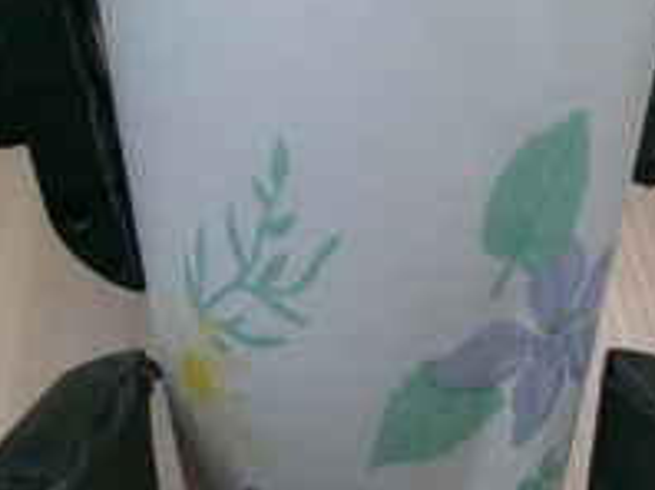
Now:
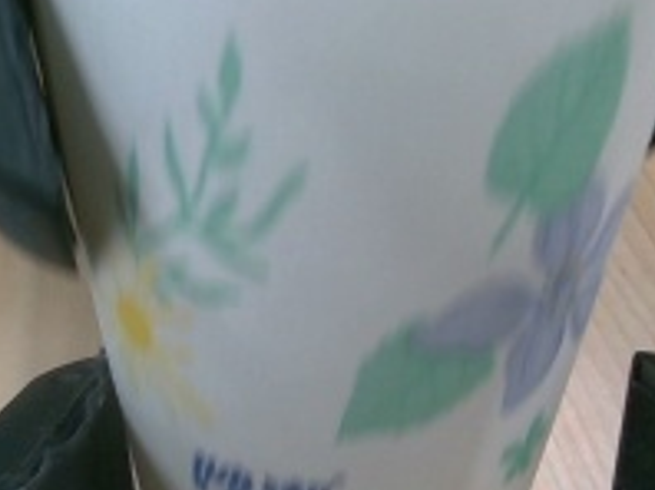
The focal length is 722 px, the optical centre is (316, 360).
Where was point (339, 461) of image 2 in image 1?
moved
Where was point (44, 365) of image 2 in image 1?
hidden
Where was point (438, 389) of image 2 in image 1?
moved
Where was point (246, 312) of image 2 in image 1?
moved
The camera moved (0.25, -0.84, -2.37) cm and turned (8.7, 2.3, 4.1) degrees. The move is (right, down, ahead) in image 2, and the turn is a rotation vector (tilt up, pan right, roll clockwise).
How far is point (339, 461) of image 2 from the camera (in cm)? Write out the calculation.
Match in image 1: it moved, so can't triangulate
Estimated depth: about 8.8 cm
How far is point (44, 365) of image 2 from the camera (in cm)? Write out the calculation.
Match in image 1: hidden, so can't triangulate
Estimated depth: about 24.1 cm
